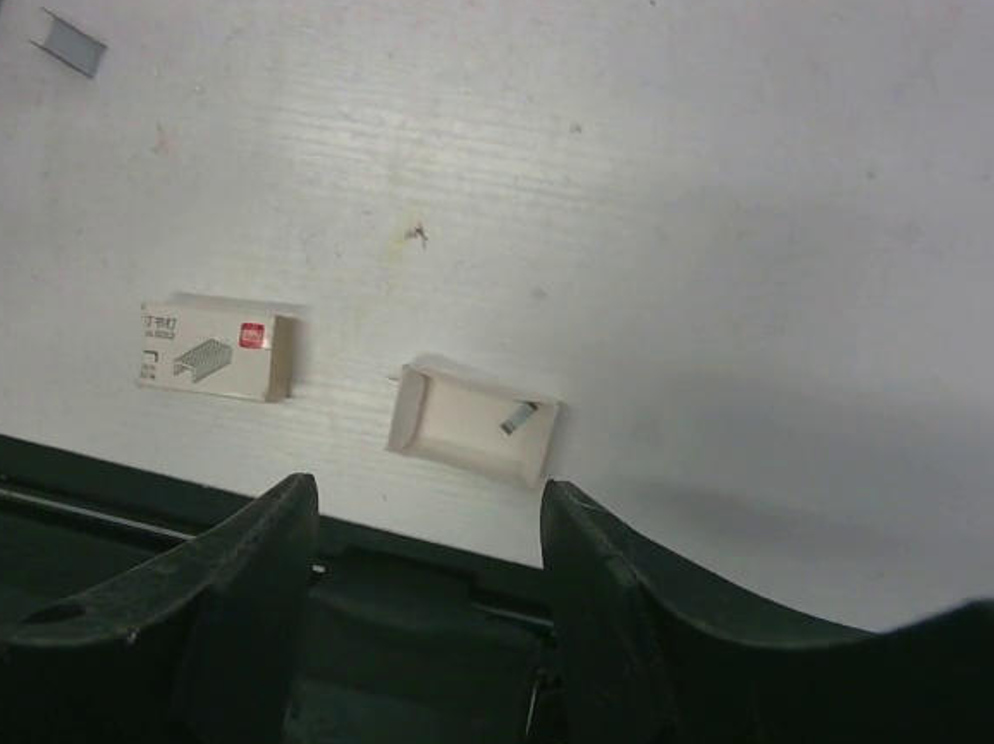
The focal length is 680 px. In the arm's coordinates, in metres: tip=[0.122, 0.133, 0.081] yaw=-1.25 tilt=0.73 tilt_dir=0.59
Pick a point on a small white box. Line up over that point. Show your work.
Small white box: at (456, 418)
Where the gripper would land: (486, 417)
Offset right in the image ≈ -0.010 m
Offset up in the image ≈ -0.001 m
Image right, in the arm's axes = (cos(yaw), sin(yaw)) = (cos(-1.25), sin(-1.25)) = (0.315, -0.949)
Image up, in the arm's axes = (-sin(yaw), cos(yaw)) = (0.949, 0.315)
Move = offset right · image right + offset up · image up = -0.010 · (0.315, -0.949) + (-0.001) · (0.949, 0.315) = (-0.004, 0.009) m
New position = tip + move = (0.122, 0.133) + (-0.004, 0.009) = (0.118, 0.142) m
Distance to move = √((-0.004)² + 0.009²) = 0.010 m
Lined up before moving (within 0.02 m)? 0.010 < 0.02, so yes
